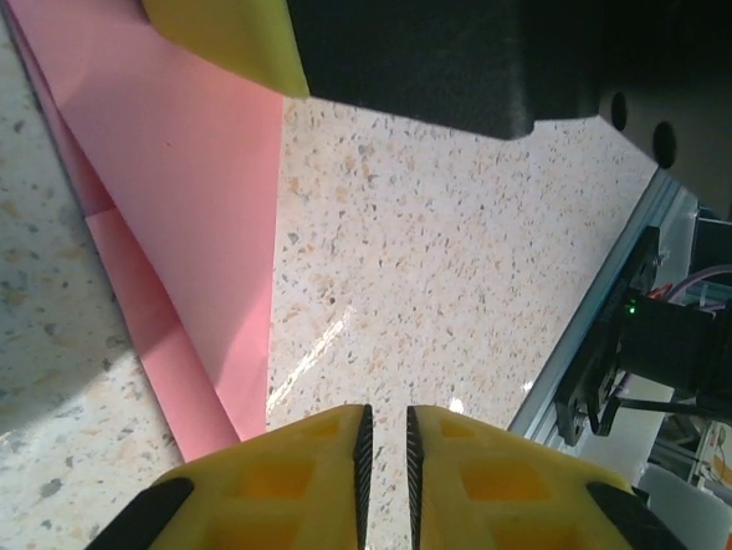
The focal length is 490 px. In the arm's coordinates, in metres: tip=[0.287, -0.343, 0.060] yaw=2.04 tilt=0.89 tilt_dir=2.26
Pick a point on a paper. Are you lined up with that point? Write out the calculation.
Paper: at (174, 138)
Spot straight below the gripper: (245, 350)
Gap right in the picture ≈ -0.012 m
Gap up in the picture ≈ 0.053 m
Picture right, in the arm's axes = (cos(yaw), sin(yaw)) = (cos(2.04), sin(2.04)) = (-0.452, 0.892)
Picture up, in the arm's axes = (-sin(yaw), cos(yaw)) = (-0.892, -0.452)
Move = gap right · picture right + gap up · picture up = -0.012 · (-0.452, 0.892) + 0.053 · (-0.892, -0.452) = (-0.042, -0.035) m
Goal = tip + move = (0.287, -0.343) + (-0.042, -0.035) = (0.245, -0.378) m
Length of the move = √((-0.042)² + (-0.035)²) = 0.055 m
Lined up (within 0.02 m)? 0.055 ≥ 0.02, so no
